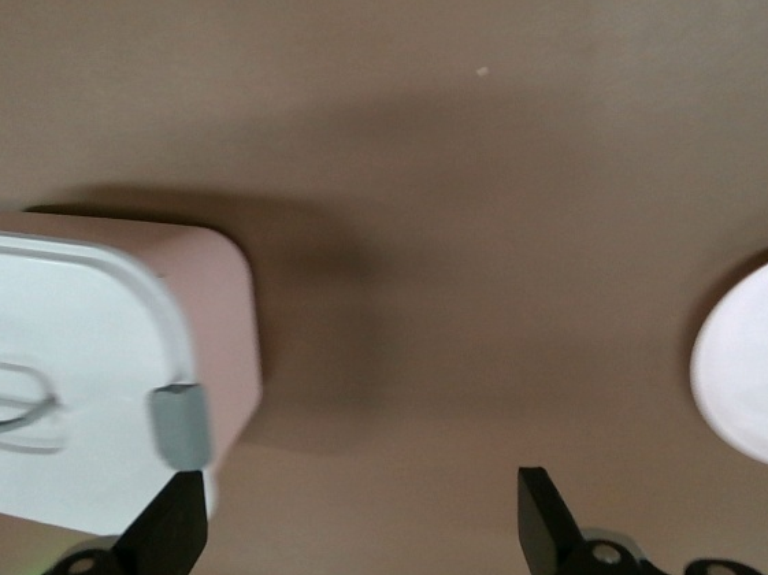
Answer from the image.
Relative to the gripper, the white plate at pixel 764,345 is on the right.
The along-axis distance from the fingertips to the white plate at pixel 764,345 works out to 22.1 centimeters.
